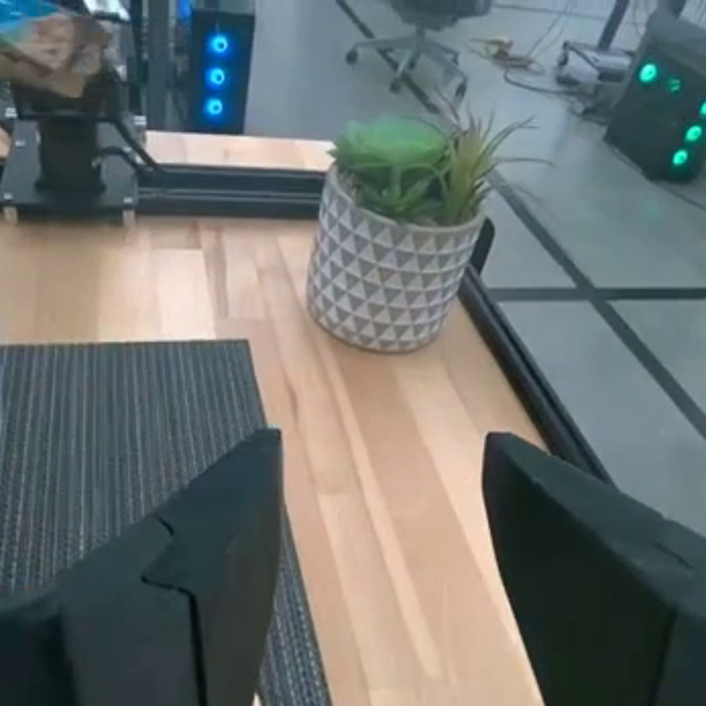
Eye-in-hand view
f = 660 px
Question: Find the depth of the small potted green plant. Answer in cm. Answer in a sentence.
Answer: The photo places the small potted green plant at a depth of 49.5 cm.

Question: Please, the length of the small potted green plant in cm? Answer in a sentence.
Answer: End to end, the small potted green plant spans about 18.4 cm.

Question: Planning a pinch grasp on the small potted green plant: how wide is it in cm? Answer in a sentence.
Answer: The small potted green plant measures 12.2 cm across.

